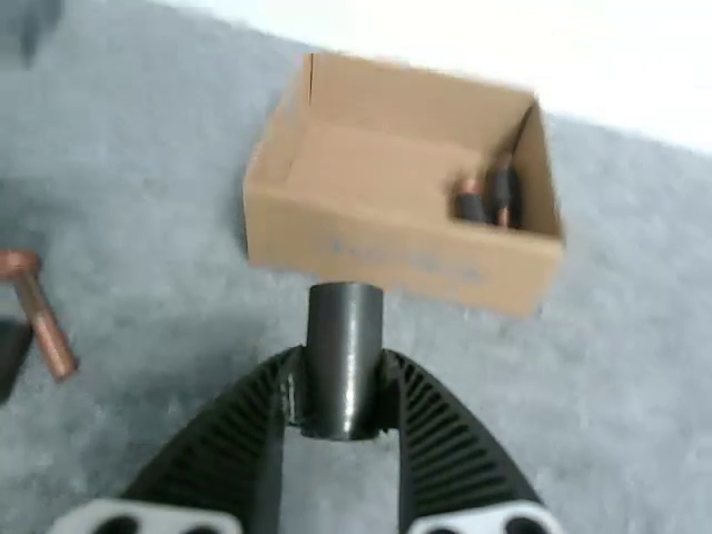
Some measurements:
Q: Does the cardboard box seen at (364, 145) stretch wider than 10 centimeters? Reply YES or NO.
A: YES
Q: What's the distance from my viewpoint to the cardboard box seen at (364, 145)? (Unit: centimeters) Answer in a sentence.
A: The camera is separated from the cardboard box seen at (364, 145) by 35.4 centimeters.
